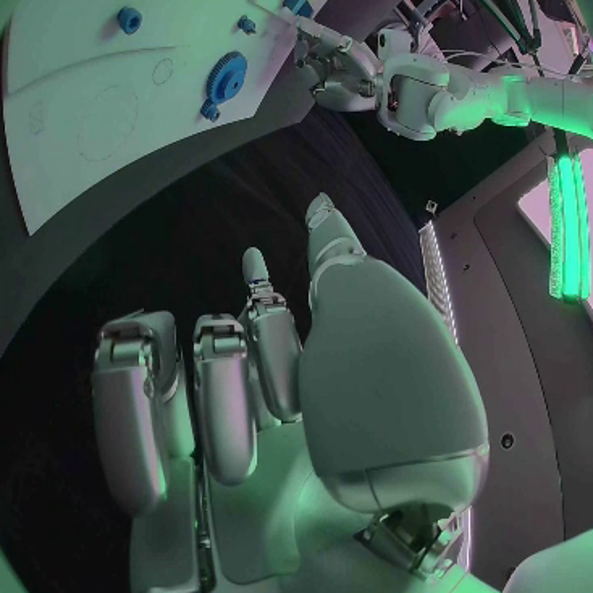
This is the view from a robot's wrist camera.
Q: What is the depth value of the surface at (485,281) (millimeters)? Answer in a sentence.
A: The distance between the lens and the surface at (485,281) is 1480 mm.
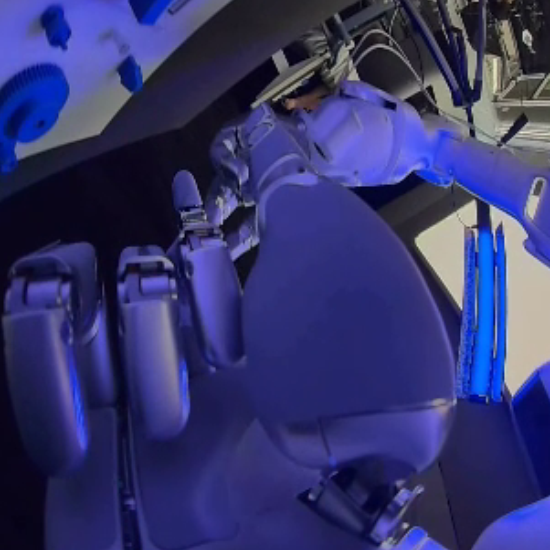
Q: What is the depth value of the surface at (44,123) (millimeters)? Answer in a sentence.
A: The distance between the lens and the surface at (44,123) is 110 mm.
